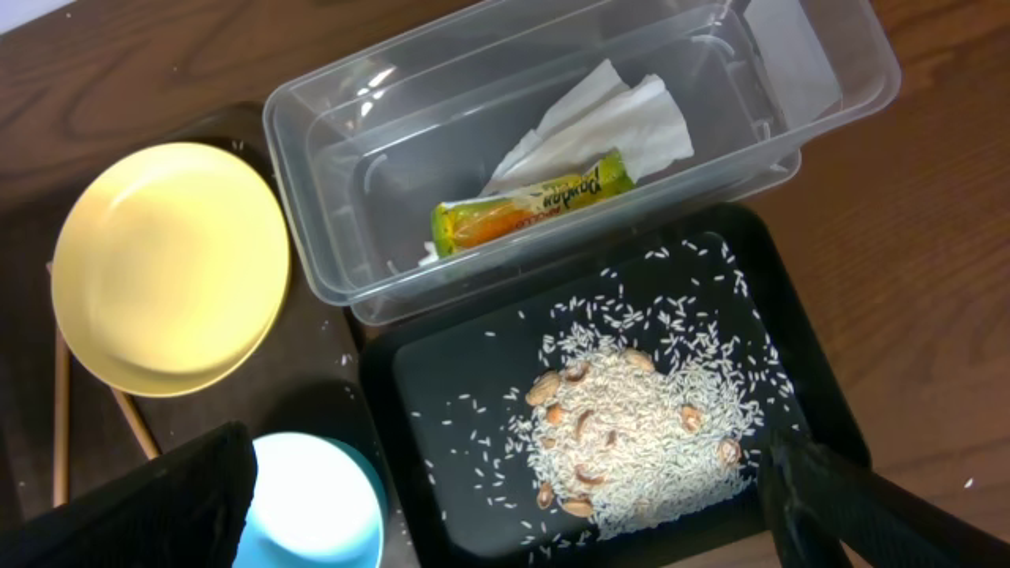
the light blue bowl at (317, 510) / the black tray at (436, 360) distance (inches): 5
the yellow plate at (169, 261) width estimate (inches): 7
distance camera to the light blue bowl at (317, 510) (inches): 14
